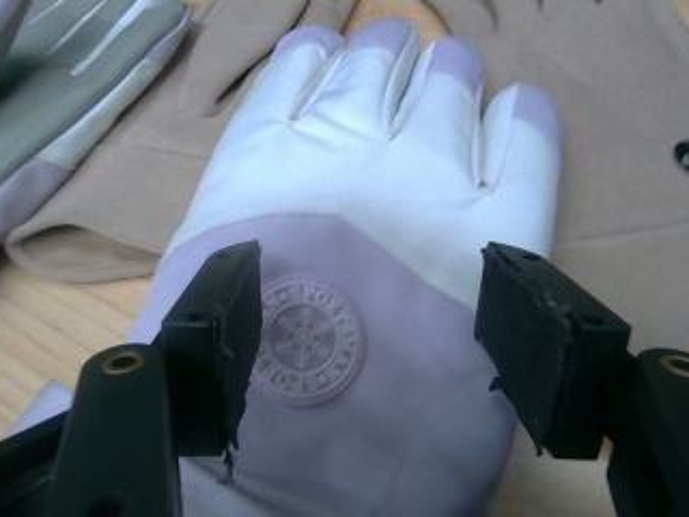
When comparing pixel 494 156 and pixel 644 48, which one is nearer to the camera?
pixel 494 156

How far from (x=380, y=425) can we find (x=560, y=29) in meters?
0.17

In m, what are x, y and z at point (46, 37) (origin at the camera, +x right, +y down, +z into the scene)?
(-0.142, -0.105, 0.215)

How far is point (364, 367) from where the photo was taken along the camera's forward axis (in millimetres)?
108

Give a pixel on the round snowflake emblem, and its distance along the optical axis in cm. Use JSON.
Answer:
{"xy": [306, 341], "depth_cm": 10.3}

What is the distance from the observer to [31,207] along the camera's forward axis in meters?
0.17

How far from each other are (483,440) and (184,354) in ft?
0.23

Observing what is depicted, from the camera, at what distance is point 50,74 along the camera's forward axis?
20.0 cm

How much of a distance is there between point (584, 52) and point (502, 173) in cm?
8.0

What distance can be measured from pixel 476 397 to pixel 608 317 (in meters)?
0.04

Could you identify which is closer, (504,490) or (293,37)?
(504,490)

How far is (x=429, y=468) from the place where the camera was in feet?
0.34

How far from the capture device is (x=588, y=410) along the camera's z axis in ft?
0.23

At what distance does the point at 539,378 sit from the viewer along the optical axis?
75 millimetres

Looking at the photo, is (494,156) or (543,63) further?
(543,63)

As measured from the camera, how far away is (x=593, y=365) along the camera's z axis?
0.07 metres

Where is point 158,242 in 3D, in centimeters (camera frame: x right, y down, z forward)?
(-6.5, -0.6, 16.0)

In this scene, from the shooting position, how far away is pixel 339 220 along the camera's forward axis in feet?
0.39
